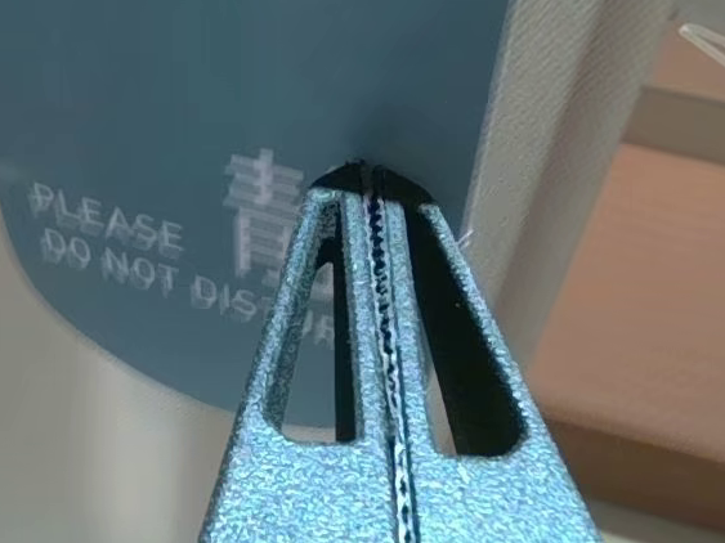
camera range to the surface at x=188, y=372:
16.1 centimeters.
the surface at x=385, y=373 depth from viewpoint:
8.6 centimeters.
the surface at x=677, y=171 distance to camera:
94.2 centimeters.
